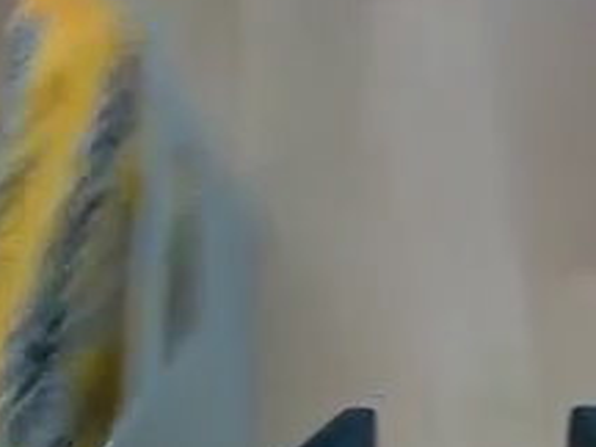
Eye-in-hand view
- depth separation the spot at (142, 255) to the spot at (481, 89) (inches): 4
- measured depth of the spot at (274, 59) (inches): 13
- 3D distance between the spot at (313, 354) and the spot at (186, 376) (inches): 2
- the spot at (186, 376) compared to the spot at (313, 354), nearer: spot at (186, 376)
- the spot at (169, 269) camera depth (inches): 9
